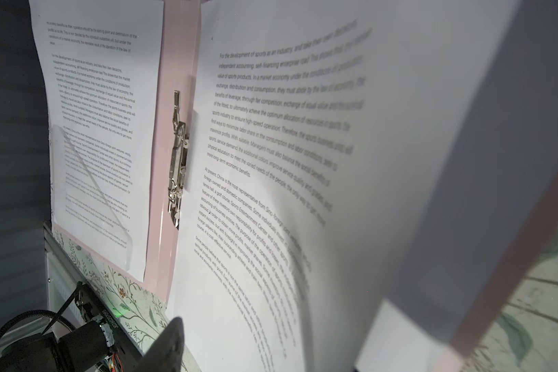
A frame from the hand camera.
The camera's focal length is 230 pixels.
Own-frame vertical fingertip shift toward the metal clip seen at (180, 147) ... up
the metal clip seen at (180, 147) L-R distance from jaws ... 2.4 in left
depth at the sheet seen at (98, 40) ... 10.3 in
side shift to align with the sheet seen at (98, 40) ... 6.4 in left
Cam-frame gripper up/down to face the sheet seen at (98, 40) ... up
